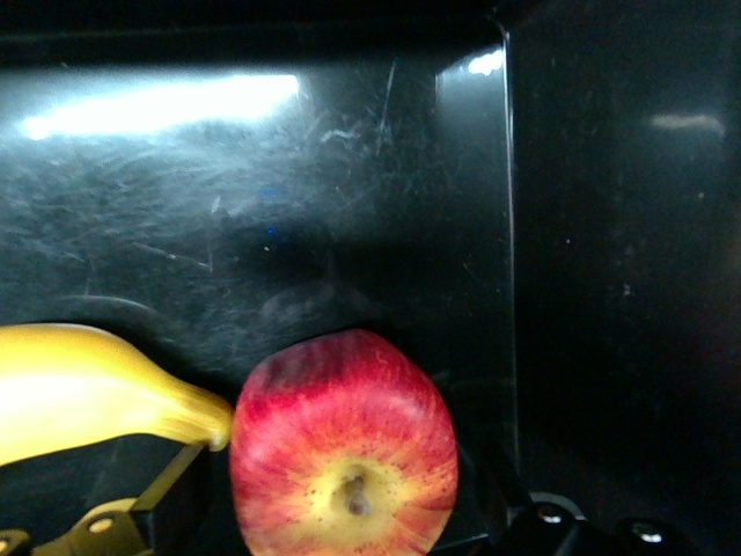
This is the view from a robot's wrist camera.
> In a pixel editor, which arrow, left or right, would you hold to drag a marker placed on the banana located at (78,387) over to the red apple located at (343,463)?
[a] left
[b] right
b
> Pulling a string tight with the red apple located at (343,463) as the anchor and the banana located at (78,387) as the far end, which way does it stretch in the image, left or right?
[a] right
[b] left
b
